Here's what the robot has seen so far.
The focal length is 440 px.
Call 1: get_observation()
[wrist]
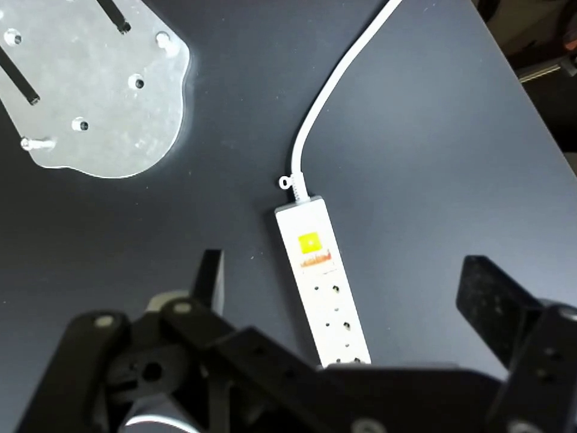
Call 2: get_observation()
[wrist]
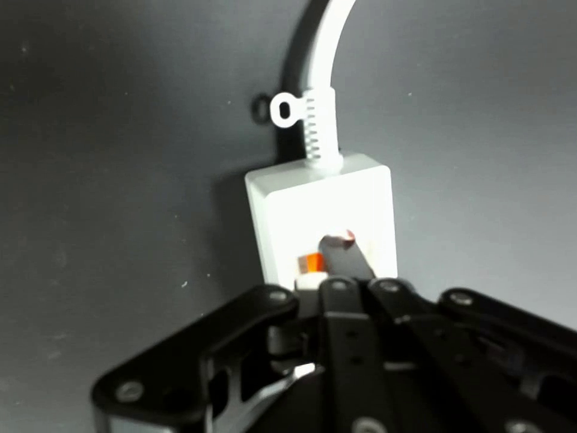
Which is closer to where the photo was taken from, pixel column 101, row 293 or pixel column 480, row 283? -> pixel column 101, row 293
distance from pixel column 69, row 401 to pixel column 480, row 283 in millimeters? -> 215 mm
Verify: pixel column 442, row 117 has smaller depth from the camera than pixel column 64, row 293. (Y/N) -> N
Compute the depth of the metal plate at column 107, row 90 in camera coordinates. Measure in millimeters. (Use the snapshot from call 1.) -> 415 mm
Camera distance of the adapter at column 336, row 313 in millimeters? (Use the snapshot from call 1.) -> 453 mm
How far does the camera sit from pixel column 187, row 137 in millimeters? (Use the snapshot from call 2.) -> 175 mm
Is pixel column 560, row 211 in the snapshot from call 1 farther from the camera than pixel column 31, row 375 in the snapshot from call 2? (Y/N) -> Y
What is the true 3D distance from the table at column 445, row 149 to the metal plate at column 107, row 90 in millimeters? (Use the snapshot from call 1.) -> 342 mm
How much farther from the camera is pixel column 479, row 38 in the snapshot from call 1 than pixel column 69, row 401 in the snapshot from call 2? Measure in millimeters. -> 255 mm
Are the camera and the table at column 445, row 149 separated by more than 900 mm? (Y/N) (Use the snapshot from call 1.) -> N
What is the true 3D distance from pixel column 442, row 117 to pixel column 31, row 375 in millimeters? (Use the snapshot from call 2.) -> 217 mm
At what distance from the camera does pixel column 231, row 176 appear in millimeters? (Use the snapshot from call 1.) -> 455 mm
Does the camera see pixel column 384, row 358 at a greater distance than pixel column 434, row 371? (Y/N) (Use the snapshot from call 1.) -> Y
